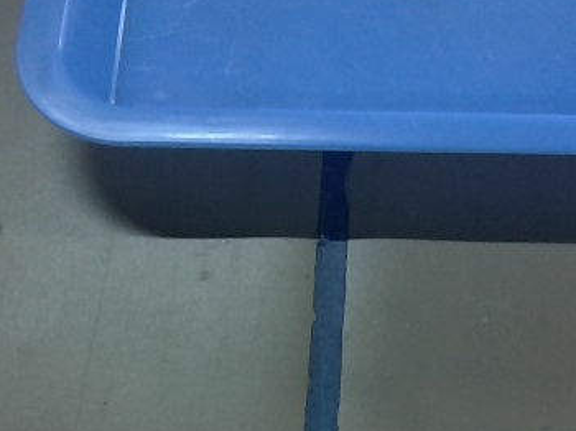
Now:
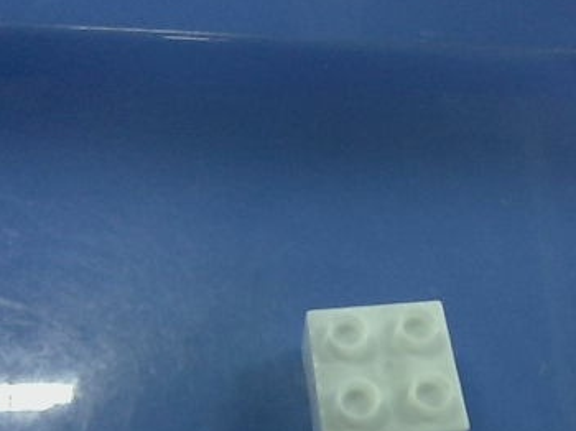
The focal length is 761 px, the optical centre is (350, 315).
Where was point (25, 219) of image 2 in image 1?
out of view
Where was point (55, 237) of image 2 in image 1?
out of view
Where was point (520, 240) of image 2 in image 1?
out of view
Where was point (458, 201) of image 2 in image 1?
out of view
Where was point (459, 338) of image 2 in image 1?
out of view
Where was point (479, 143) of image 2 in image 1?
out of view
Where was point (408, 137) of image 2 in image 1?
out of view
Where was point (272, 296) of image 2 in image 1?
out of view
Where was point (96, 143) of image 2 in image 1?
out of view
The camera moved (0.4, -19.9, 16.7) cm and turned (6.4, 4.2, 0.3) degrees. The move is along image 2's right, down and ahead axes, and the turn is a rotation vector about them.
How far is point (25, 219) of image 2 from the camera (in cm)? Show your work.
In image 1: out of view, so can't triangulate
Estimated depth ≈ 19.9 cm
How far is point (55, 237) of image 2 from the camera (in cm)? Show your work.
In image 1: out of view, so can't triangulate
Estimated depth ≈ 19.8 cm
